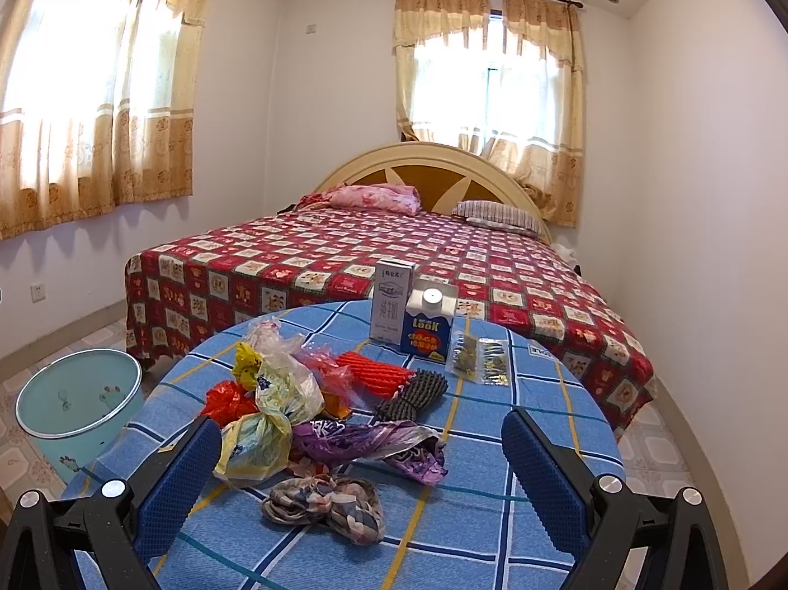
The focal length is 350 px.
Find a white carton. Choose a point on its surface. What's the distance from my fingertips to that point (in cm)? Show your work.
Where the fingertips would meet: pixel (359, 413), depth ~ 12.9 cm
White carton: pixel (391, 301), depth ~ 53.2 cm
Forward = object depth - fingertip depth = 53.2 - 12.9 = 40.3 cm
Right of the fingertips ~ 5.2 cm
Down from the fingertips ~ -6.2 cm
Straight-line distance = sqrt(forward**2 + right**2 + down**2) = sqrt(40.3**2 + 5.2**2 + (-6.2)**2) = 41.1 cm
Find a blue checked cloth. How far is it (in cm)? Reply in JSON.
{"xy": [363, 566], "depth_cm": 20.2}
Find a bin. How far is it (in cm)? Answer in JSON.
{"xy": [78, 404], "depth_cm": 43.6}
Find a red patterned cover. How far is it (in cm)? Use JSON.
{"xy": [339, 263], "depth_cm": 96.1}
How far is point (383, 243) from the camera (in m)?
1.317
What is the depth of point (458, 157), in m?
2.349
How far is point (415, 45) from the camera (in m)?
2.104
